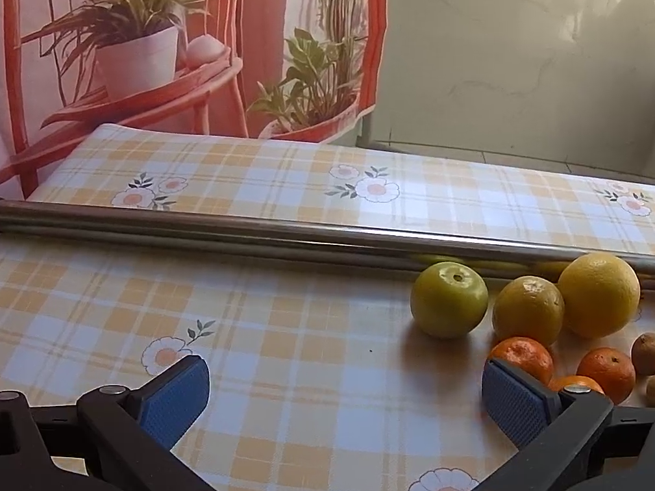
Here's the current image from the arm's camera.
Viewed from the camera, which direction does the long metal pole at <188, 232> move if it trades places with the green fruit at <448, 297>: right or left?
right

Which is horizontally closer to the image's left edge, the green fruit at <448, 297> or the long metal pole at <188, 232>?
the long metal pole

Using top-left origin pixel coordinates, which of the long metal pole at <188, 232> or the yellow-green fruit at <527, 308> has the minimum vertical coordinate?
the long metal pole

